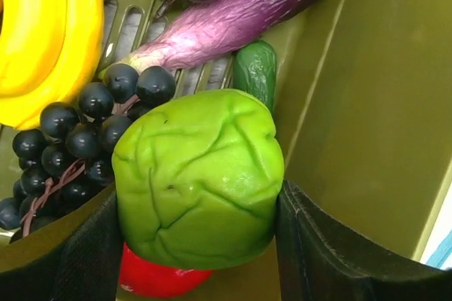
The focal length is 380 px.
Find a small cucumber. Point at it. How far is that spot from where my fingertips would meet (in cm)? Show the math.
Where the fingertips would meet: at (202, 189), depth ≈ 14.9 cm
Small cucumber: at (254, 66), depth ≈ 23.5 cm
Ahead = object depth - fingertip depth = 23.5 - 14.9 = 8.6 cm
Right of the fingertips ≈ 2.8 cm
Down from the fingertips ≈ -6.5 cm
Distance = sqrt(ahead^2 + right^2 + down^2) = sqrt(8.6^2 + 2.8^2 + (-6.5)^2) = 11.1 cm
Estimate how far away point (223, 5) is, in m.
0.214
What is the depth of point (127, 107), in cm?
19.3
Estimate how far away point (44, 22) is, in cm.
17.0
